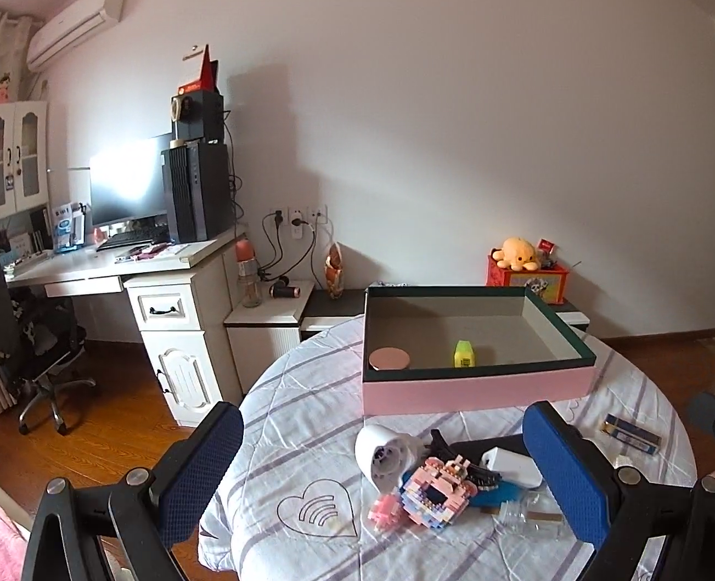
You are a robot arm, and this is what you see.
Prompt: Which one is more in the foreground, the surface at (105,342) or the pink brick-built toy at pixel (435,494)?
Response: That would be the pink brick-built toy at pixel (435,494).

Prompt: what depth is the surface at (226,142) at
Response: Close to 1331 millimetres.

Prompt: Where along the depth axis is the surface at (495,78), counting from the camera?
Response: Close to 1195 millimetres.

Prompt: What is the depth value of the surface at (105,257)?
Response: 1129 millimetres or so.

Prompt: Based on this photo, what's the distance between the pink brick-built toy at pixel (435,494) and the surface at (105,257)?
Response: Approximately 1477 millimetres.

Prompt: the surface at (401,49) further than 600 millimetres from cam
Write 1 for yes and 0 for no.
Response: 1

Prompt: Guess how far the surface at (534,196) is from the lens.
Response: Roughly 1365 millimetres.

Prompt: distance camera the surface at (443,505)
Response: It's 213 millimetres away.

